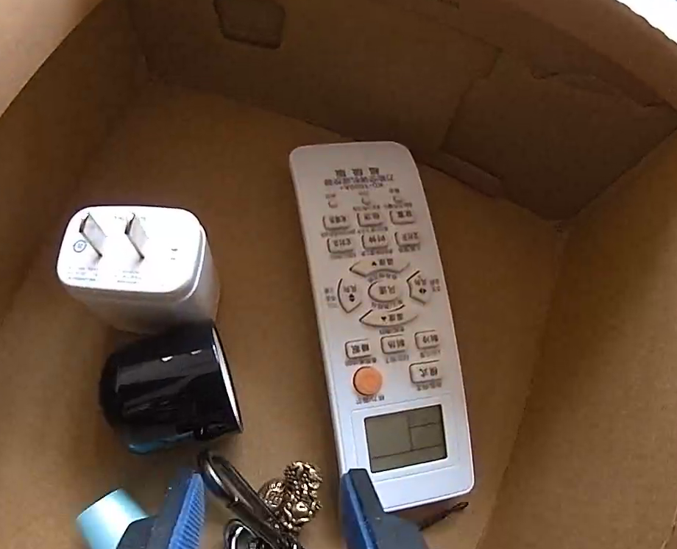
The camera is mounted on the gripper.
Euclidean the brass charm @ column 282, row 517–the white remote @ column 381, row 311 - 75 mm
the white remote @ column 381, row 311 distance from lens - 149 mm
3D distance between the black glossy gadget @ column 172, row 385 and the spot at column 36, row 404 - 74 mm
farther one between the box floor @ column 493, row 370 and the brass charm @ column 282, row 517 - the box floor
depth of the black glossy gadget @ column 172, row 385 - 117 mm
